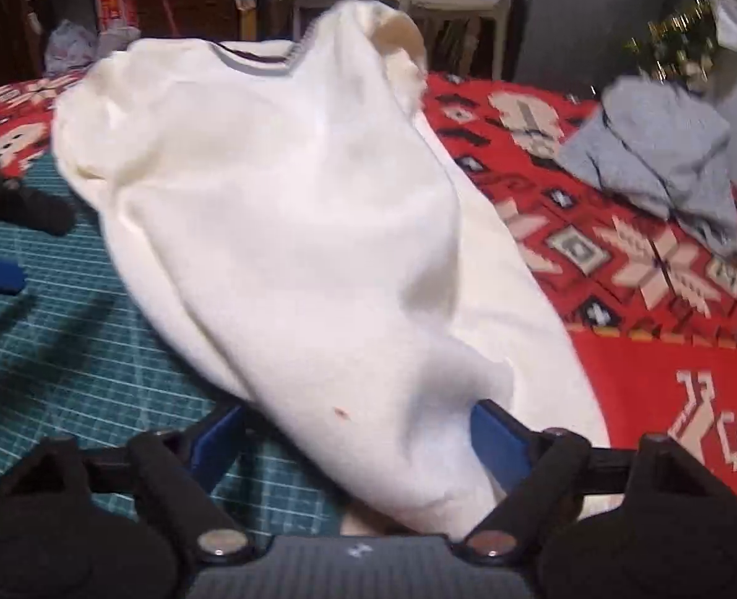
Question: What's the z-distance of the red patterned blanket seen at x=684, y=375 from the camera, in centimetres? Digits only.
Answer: 20.5

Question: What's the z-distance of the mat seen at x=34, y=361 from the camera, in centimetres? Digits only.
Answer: 18.0

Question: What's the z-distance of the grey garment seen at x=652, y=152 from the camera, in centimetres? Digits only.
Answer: 31.1

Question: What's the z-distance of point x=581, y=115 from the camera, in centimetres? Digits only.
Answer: 40.6

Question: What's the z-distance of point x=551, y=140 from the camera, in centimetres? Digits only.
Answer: 36.0

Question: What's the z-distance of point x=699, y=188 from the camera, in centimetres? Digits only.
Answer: 28.3

